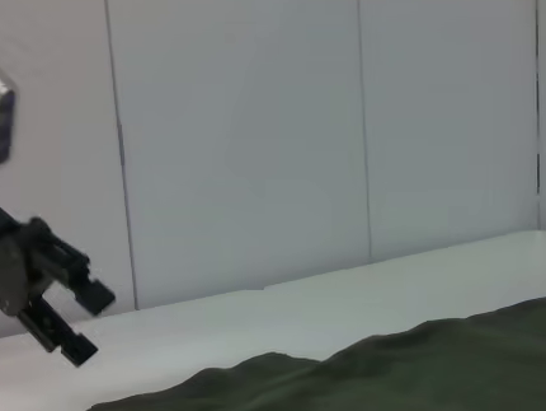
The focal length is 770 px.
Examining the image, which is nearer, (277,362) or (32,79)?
(277,362)

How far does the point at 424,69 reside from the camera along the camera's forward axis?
1211 millimetres

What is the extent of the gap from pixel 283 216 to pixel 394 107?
26.2cm

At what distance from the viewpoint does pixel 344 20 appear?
1124 millimetres

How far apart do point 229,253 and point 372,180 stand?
0.892 ft

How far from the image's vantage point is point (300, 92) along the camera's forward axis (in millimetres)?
1086

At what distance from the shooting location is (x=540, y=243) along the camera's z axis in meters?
1.198

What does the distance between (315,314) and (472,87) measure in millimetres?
603

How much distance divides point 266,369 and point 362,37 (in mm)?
661

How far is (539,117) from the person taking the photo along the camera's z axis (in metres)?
1.346

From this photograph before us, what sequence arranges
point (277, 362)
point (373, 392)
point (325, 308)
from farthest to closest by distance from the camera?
point (325, 308) > point (277, 362) > point (373, 392)

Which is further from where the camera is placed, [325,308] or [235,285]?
[235,285]

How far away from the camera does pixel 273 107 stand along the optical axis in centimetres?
106.1

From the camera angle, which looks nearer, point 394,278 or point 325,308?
point 325,308

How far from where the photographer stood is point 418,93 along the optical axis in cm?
120.7

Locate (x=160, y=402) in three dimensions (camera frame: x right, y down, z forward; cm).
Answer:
(-8.0, 14.0, 55.0)

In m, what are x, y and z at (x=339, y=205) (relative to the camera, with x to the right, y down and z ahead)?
(0.098, 0.000, 1.133)

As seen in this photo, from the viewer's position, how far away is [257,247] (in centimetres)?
105.3

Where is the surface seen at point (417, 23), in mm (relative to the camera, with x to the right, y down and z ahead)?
(224, -282, 1198)

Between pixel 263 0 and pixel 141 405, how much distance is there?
65.4 cm

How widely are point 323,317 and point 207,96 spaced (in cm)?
34.7

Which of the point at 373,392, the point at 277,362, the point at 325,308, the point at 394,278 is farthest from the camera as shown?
the point at 394,278

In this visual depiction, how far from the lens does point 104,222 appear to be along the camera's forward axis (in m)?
0.932
